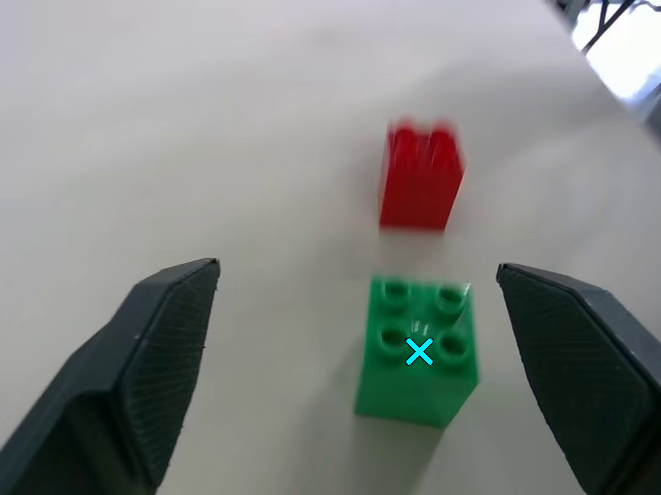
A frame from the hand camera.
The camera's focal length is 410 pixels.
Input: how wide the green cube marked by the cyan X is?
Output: The width of the green cube marked by the cyan X is 31 mm.
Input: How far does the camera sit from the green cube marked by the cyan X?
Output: The distance between the lens and the green cube marked by the cyan X is 112 mm.
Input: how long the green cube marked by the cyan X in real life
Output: The object referred to as the green cube marked by the cyan X is roughly 45 mm long.
